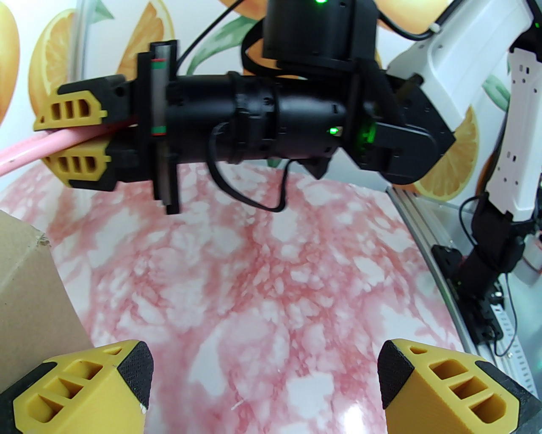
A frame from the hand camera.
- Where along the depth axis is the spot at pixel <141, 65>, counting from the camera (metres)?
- ~0.115 m
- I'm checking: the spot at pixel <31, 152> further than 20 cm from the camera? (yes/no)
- no
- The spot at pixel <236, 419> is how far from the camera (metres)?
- ~0.168 m
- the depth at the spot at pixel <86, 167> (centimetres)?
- ~13.8 cm
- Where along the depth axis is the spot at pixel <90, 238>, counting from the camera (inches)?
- ~11.4 in
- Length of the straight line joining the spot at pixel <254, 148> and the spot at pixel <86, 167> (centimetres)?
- ~10.1 cm
